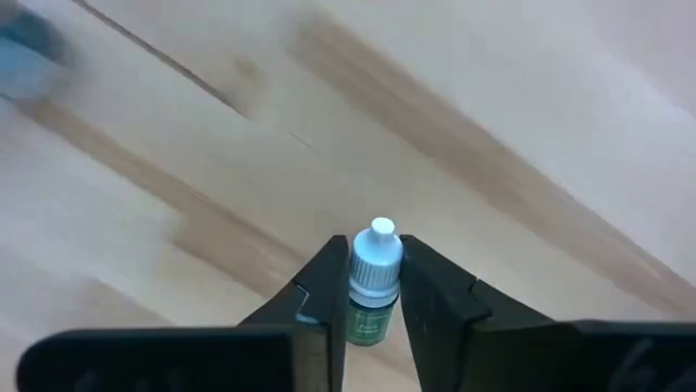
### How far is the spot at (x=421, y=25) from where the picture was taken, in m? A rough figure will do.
0.12 metres

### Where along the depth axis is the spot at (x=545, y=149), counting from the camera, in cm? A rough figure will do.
13 centimetres

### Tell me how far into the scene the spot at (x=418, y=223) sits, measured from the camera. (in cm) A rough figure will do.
13 centimetres

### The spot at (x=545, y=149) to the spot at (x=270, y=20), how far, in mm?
104 millimetres

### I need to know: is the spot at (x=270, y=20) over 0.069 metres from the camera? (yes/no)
Yes

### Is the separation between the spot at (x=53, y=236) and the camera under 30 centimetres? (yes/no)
Yes

